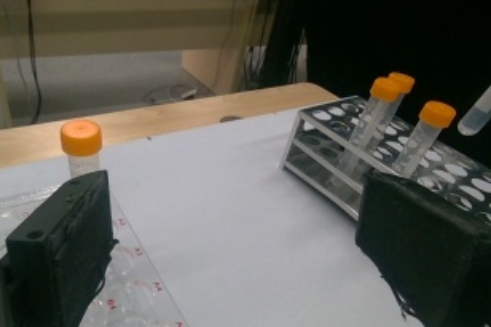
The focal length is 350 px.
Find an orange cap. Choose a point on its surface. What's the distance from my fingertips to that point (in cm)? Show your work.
Where the fingertips would meet: at (229, 192), depth ≈ 11.2 cm
Orange cap: at (80, 131), depth ≈ 18.0 cm
Forward = object depth - fingertip depth = 18.0 - 11.2 = 6.8 cm
Right of the fingertips ≈ -7.1 cm
Down from the fingertips ≈ -3.1 cm
Straight-line distance = √(forward² + right² + down²) = √(6.8² + (-7.1)² + (-3.1)²) = 10.3 cm
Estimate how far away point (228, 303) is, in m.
0.252
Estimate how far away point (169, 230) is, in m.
0.300
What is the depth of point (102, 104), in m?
1.845
